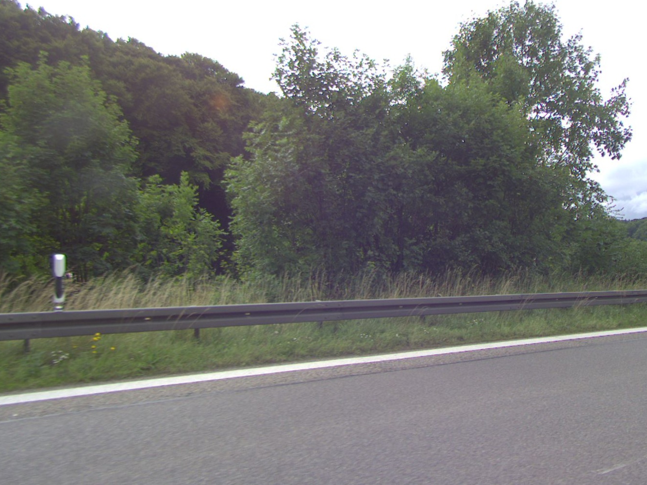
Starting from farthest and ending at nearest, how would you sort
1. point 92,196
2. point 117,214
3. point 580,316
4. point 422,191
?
point 92,196
point 117,214
point 422,191
point 580,316

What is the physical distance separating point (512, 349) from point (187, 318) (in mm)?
4809

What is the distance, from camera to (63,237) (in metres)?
13.9

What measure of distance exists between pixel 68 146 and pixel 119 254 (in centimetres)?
292

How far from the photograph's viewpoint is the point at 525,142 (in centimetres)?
1362

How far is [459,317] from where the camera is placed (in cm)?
889

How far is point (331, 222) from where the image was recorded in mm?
10173

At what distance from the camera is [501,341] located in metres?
7.74

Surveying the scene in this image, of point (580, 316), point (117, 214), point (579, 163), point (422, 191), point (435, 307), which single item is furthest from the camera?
point (579, 163)

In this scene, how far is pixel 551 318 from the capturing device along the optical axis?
9.31 metres

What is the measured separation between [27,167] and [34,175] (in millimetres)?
353

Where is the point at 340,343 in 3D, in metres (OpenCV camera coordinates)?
(0.27, 1.46, 7.16)

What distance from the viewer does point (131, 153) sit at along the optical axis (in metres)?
14.0

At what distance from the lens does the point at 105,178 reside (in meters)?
12.7

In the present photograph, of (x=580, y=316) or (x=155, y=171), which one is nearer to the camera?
(x=580, y=316)

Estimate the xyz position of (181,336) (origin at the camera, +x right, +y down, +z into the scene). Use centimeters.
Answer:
(-198, 127, 689)

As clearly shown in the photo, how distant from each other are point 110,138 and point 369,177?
24.4 feet

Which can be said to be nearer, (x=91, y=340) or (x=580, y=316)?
(x=91, y=340)

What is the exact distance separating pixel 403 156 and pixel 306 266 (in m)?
3.02

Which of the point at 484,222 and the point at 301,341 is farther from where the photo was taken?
the point at 484,222

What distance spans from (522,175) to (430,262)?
137 inches

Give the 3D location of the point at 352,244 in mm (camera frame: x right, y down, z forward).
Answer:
(637, 51, 10411)

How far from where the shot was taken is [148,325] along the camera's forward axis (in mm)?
6396
